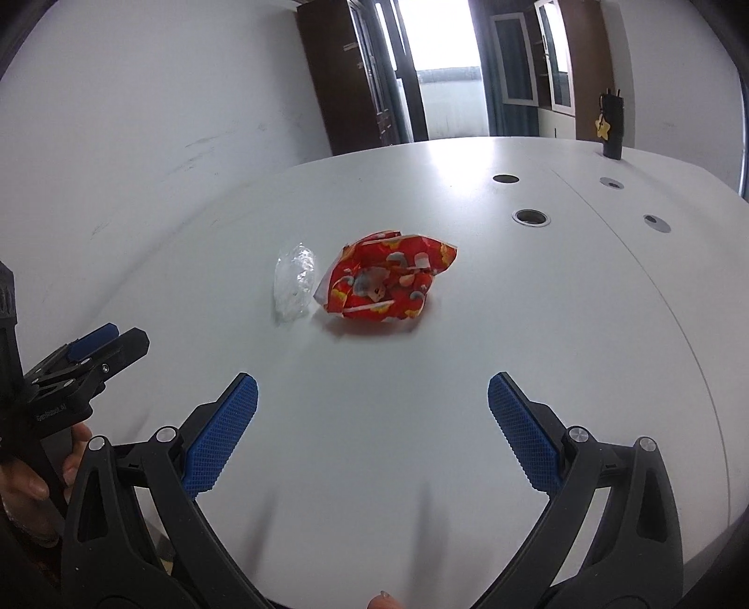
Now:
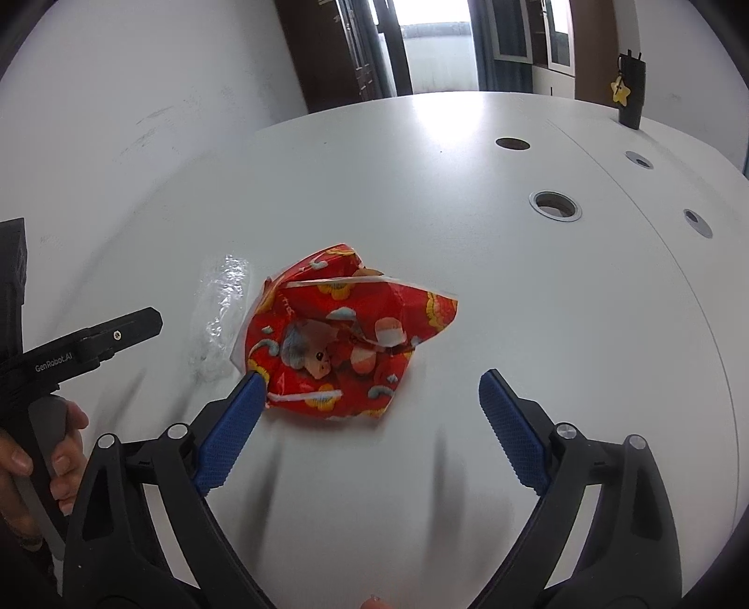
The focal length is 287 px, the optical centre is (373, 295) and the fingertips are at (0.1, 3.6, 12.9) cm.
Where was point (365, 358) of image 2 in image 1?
[408, 277]
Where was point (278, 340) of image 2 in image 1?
[354, 276]
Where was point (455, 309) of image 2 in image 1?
[455, 253]
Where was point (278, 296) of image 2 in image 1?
[356, 250]
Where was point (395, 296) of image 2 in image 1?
[424, 242]
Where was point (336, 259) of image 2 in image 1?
[389, 234]
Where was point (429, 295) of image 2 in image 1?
[442, 244]
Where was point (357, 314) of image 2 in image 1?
[404, 254]
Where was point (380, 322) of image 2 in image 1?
[417, 255]
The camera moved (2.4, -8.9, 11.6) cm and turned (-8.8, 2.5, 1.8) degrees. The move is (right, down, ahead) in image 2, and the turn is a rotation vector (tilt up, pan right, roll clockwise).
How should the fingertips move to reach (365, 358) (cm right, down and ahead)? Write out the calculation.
Match in image 1: (408, 277)
Lens distortion: small
Without the rotation = (408, 277) rotated by (8.8, -2.5, -1.8) degrees = (395, 231)
Parallax in y = 231 - 358 = -127 px
Pixels from centre = 231 - 295 = -64 px
Depth = (focal length * move down - pixels from centre * move ahead) / parallax = (287 * (-8.9) - (-64) * 11.6) / (-127) = (-2554.3 - (-742.4)) / (-127) = -1811.9 / (-127) = 14.3 cm
Right of the camera = (x - centre x) * depth / focal length = (365 - 373) * 14.3 / 287 = -0.4 cm
Down from the camera = (y - centre y) * depth / focal length = (358 - 295) * 14.3 / 287 = 3.1 cm
Offset = (right, down, depth) - fingertips = (-0.4, 3.1, 14.3) - (0.1, 3.6, 12.9) = (-0.5, -0.5, 1.4) cm
Between the fingers? maybe
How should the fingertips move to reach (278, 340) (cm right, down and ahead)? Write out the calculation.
Match in image 1: (354, 276)
Lens distortion: small
Without the rotation = (354, 276) rotated by (8.8, -2.5, -1.8) degrees = (339, 232)
Parallax in y = 232 - 340 = -108 px
Pixels from centre = 232 - 295 = -63 px
Depth = (focal length * move down - pixels from centre * move ahead) / parallax = (287 * (-8.9) - (-63) * 11.6) / (-108) = (-2554.3 - (-730.8)) / (-108) = -1823.5 / (-108) = 16.9 cm
Right of the camera ~ -5.9 cm
Down from the camera ~ 2.8 cm
Offset = (right, down, depth) - fingertips = (-5.9, 2.8, 16.9) - (0.1, 3.6, 12.9) = (-6.0, -0.8, 4.0) cm
Between the fingers? no
